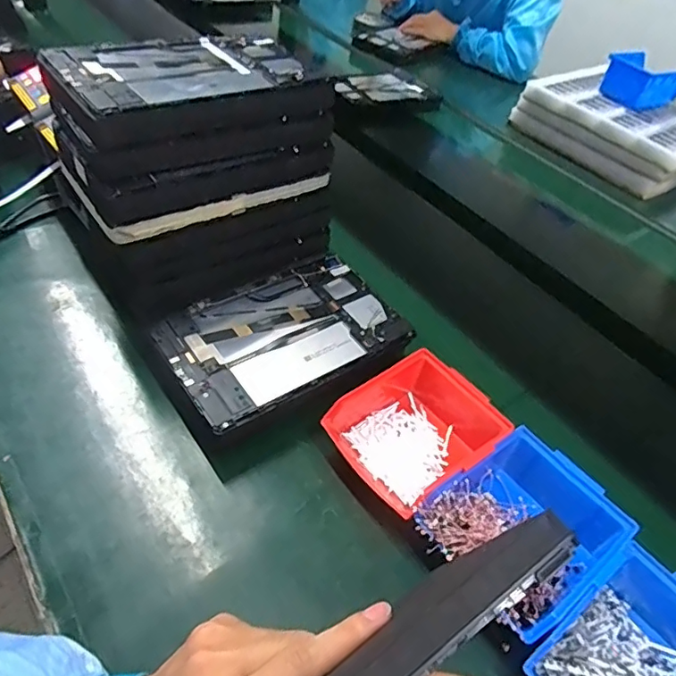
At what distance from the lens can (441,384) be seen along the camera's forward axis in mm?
592

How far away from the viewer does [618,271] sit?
45.37 inches

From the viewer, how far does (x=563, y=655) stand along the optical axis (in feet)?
1.289

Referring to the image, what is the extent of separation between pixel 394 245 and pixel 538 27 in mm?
714

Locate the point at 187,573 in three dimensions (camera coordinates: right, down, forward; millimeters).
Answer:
(-121, 189, 417)

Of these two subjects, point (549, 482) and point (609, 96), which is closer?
point (549, 482)

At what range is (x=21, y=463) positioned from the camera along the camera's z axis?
1.521 feet

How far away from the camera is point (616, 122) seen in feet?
3.312

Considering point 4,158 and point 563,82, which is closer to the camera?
point 4,158

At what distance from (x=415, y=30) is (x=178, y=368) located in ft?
4.261

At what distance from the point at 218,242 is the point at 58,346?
0.203 meters

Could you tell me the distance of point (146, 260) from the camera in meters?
0.519

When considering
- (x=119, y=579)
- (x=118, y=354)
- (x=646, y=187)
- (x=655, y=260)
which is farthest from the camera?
(x=655, y=260)

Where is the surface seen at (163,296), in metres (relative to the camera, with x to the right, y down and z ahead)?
(-0.187, -0.045, 0.563)

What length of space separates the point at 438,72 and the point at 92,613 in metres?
1.373

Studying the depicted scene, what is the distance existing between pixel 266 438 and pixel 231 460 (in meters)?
0.040

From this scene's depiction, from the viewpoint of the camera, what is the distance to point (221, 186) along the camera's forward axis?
1.676 feet

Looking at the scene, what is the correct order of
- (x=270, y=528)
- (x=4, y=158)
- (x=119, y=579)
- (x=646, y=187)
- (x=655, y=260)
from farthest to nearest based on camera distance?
(x=655, y=260) > (x=646, y=187) > (x=4, y=158) > (x=270, y=528) > (x=119, y=579)

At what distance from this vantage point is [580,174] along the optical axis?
1.073m

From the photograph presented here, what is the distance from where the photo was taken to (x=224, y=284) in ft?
1.958

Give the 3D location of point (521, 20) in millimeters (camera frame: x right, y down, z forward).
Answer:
(434, -755, 1276)

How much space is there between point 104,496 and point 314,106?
0.421 m

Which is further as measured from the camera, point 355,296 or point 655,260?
point 655,260
